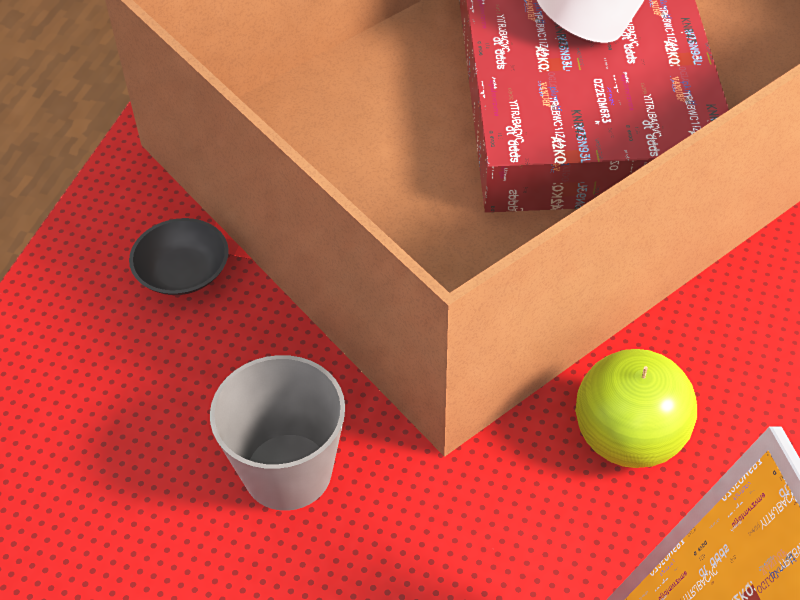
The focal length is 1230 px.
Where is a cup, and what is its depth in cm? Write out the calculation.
Pixel: (280, 428)
Endpoints: (247, 363), (325, 489)
Span in pixels = sqrt((325 - 247)^2 + (489 - 363)^2) = 148 px
Actual span: about 9.9 cm
Distance from the camera = focal length * actual span / span in pixels = 1230 * 9.9 / 148 = 82.3 cm
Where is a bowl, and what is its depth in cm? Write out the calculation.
Pixel: (178, 256)
Endpoints: (129, 256), (227, 256)
Span in pixels = 227 - 129 = 98 px
Actual span: about 7.5 cm
Distance from the camera = focal length * actual span / span in pixels = 1230 * 7.5 / 98 = 94.1 cm
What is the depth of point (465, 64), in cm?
110.4
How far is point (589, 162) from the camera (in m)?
0.951
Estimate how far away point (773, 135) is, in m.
0.878
